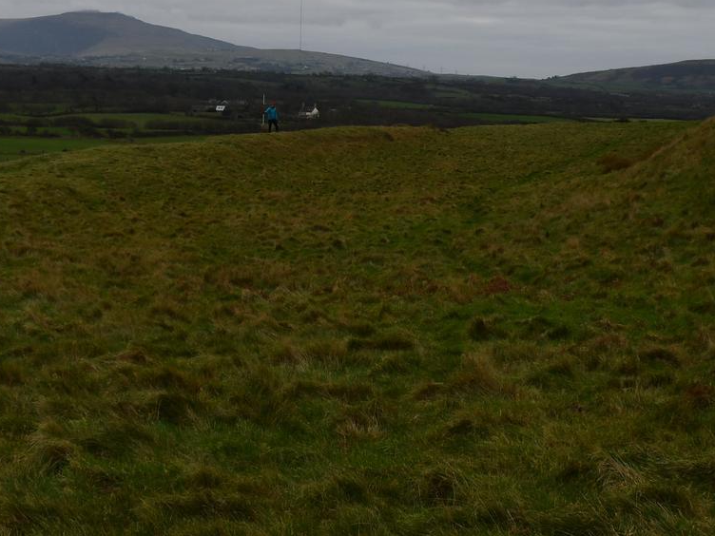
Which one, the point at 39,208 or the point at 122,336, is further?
the point at 39,208

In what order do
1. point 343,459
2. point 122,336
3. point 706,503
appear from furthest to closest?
point 122,336, point 343,459, point 706,503

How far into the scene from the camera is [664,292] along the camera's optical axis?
46.9 ft

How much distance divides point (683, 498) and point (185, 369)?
22.0 feet

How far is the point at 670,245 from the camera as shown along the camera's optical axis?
1741 cm

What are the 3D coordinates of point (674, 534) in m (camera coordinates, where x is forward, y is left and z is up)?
(6.57, -2.40, -1.99)

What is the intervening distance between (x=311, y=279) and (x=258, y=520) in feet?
36.0

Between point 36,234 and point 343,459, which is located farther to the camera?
point 36,234

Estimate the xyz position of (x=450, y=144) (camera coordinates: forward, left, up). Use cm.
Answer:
(4697, -531, 726)

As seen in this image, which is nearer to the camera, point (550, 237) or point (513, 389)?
point (513, 389)

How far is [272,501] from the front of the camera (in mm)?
7471

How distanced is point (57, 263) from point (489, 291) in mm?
9729

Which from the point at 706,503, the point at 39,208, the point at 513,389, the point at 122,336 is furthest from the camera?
the point at 39,208

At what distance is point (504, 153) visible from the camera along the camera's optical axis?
134 feet

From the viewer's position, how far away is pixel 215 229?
79.9 feet

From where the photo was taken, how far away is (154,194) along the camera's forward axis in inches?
1171

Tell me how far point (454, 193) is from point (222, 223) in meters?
9.29

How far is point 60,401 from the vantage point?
1017 centimetres

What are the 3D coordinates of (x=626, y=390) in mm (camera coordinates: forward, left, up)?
(10175, -3215, -1419)

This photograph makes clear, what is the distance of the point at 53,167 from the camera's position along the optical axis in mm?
32053

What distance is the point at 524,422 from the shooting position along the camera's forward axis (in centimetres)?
923

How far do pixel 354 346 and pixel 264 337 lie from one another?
4.87 ft

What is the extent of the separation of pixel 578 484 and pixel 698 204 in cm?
1415
